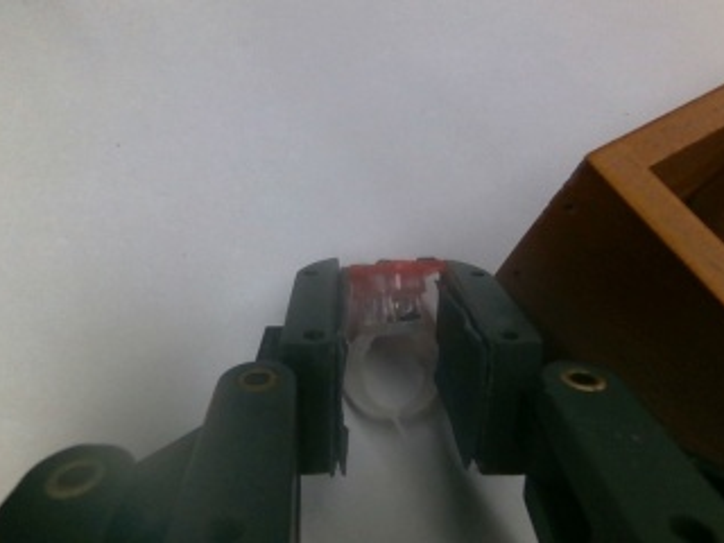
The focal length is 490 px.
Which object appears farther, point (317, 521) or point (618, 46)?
point (618, 46)

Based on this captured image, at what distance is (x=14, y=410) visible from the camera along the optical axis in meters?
0.102

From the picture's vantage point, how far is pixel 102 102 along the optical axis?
0.464 feet

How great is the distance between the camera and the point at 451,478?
0.101 m

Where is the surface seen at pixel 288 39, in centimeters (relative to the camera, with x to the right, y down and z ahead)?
(-2.4, -7.4, 15.6)

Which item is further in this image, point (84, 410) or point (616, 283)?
point (84, 410)

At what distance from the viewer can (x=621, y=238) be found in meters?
0.074

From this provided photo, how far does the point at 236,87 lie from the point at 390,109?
0.047 meters

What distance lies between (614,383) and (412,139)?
9.1cm

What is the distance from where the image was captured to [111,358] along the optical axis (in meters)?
0.108

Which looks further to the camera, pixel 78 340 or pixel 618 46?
pixel 618 46

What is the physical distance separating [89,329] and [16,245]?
32 millimetres

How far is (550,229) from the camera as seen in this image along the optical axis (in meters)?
0.087

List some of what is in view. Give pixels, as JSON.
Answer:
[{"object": "toy ring", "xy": [392, 311]}]

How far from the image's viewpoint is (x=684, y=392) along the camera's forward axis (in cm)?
7.7

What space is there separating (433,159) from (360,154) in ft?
0.066

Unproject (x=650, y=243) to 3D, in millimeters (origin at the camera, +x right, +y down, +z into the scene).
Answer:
(40, -4, 70)

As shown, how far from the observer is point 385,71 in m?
0.151
